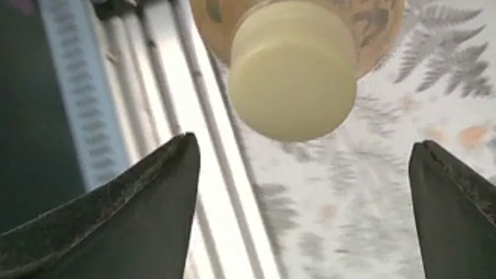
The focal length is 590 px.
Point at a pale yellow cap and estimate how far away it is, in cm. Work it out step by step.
Location: (296, 71)
Endpoints: (292, 0), (292, 141)
Span in pixels = 141 - 0 = 141 px
Physical span: about 3.4 cm
Distance from the camera = focal length * physical span / span in pixels = 590 * 3.4 / 141 = 14.2 cm
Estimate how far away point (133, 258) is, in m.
0.096
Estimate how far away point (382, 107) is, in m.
0.445
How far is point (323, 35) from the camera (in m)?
0.139
